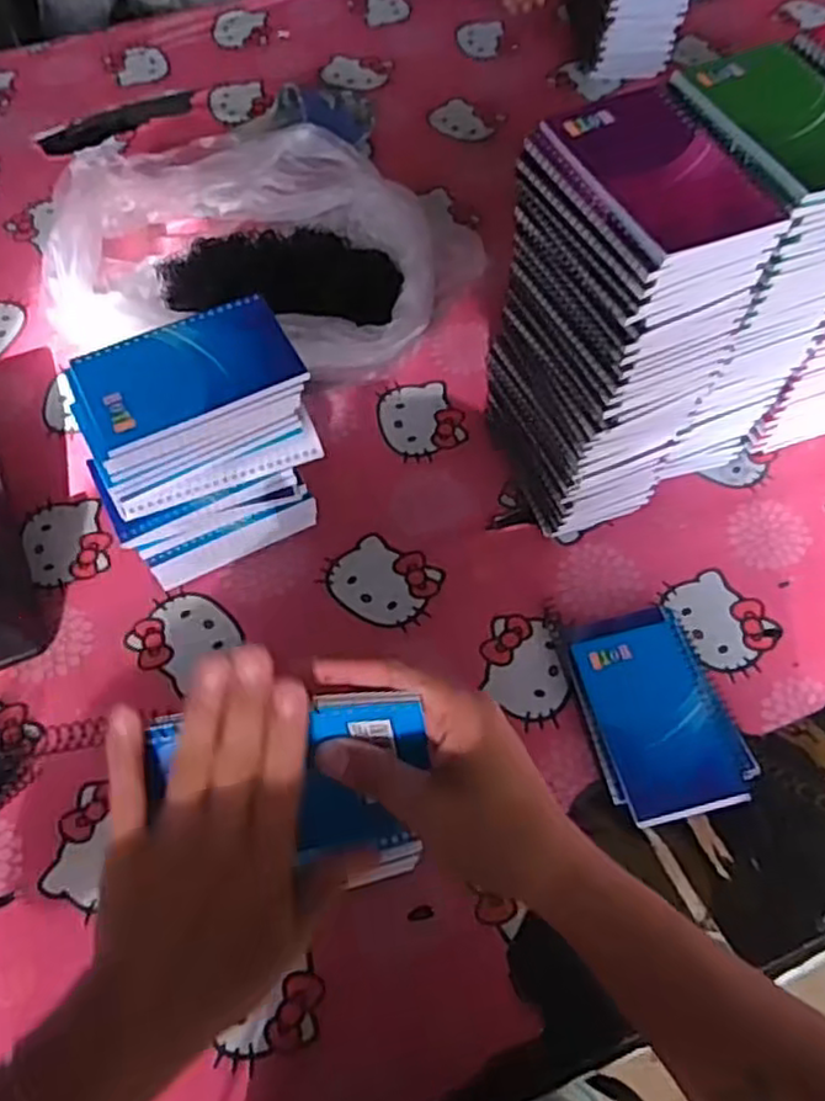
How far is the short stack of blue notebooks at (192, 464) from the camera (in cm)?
59.0
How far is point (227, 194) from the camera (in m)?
0.700
